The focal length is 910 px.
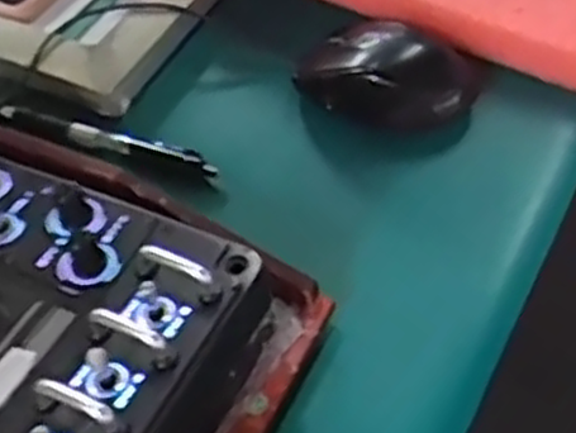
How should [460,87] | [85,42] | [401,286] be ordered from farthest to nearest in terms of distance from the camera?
[85,42], [460,87], [401,286]

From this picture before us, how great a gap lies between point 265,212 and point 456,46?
0.492 ft

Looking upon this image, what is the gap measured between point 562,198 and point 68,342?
0.879 ft

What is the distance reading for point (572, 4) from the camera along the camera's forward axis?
0.545 m

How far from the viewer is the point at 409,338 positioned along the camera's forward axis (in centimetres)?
43.6

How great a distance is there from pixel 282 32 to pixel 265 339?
0.747 feet

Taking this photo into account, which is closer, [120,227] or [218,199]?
[120,227]

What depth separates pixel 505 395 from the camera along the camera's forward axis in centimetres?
133.3

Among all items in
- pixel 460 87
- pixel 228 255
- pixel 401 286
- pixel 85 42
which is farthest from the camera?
pixel 85 42

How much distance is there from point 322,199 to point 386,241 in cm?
4.3

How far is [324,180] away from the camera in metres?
0.479

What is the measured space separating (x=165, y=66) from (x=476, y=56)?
0.180 meters

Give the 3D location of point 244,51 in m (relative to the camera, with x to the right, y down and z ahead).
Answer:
(-0.026, -0.100, 0.551)

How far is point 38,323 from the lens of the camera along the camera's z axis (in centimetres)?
35.6

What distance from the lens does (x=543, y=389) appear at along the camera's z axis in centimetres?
131.0

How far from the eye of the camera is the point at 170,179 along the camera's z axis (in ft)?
1.604

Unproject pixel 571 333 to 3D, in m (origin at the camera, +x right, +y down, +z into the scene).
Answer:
(0.386, 0.159, 1.237)

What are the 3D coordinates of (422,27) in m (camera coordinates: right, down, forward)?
(0.076, -0.108, 0.513)

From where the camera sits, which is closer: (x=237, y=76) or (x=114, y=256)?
(x=114, y=256)

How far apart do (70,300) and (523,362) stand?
1.036m

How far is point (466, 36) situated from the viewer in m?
0.507

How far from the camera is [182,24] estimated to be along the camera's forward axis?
539 millimetres

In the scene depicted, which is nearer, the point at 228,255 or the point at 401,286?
the point at 228,255
